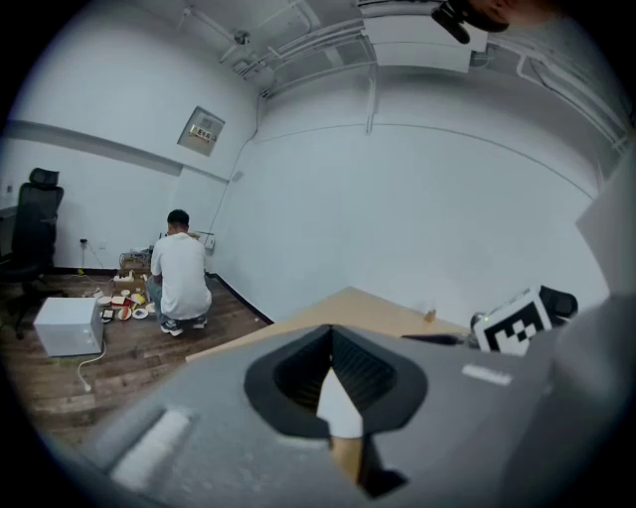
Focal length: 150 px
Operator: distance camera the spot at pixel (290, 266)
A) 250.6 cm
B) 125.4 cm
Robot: B
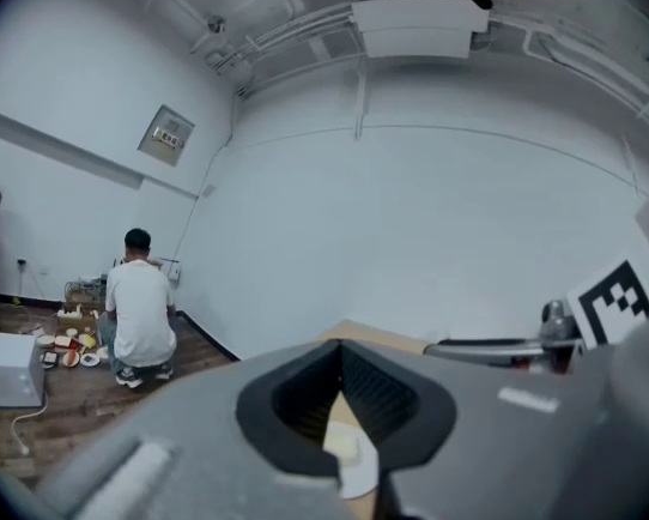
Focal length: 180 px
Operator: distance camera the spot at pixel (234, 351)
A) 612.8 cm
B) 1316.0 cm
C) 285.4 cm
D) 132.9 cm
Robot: D
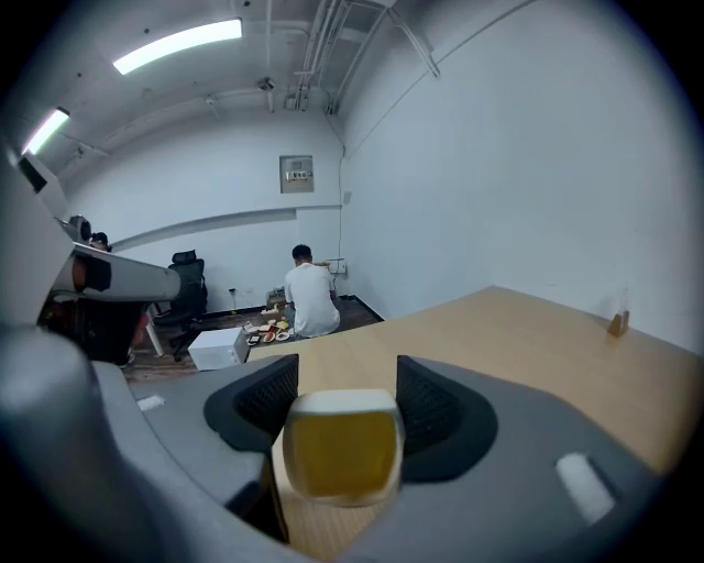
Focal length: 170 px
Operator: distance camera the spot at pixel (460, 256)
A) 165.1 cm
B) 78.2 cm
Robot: B
